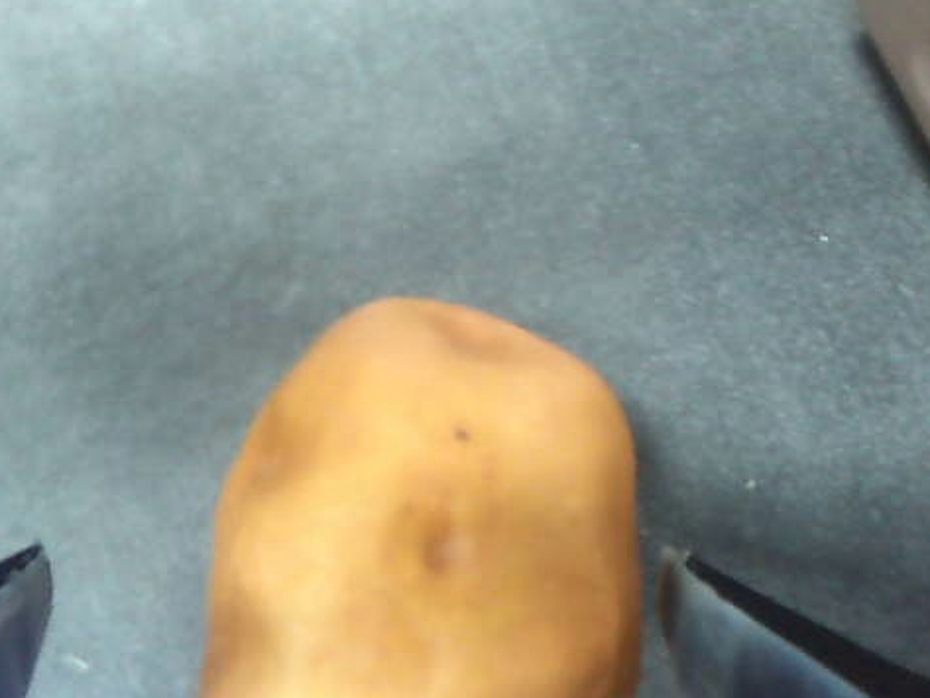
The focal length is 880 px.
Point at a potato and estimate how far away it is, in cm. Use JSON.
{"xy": [425, 581], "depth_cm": 10.2}
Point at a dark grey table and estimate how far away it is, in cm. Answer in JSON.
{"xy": [221, 166], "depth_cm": 17.7}
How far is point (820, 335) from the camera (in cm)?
16.0
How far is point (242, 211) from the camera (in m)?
0.17
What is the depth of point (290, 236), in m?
0.17
